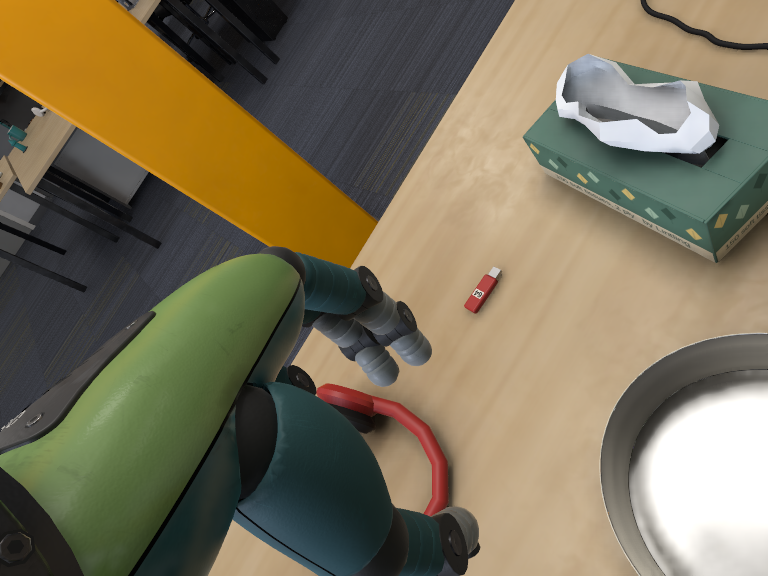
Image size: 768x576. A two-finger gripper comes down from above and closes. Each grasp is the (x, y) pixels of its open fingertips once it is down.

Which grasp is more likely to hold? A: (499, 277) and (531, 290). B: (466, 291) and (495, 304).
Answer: B

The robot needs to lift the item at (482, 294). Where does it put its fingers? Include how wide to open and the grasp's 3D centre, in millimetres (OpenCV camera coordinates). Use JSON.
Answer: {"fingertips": [[473, 284], [497, 297]], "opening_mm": 40, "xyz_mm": [120, 4, 582]}

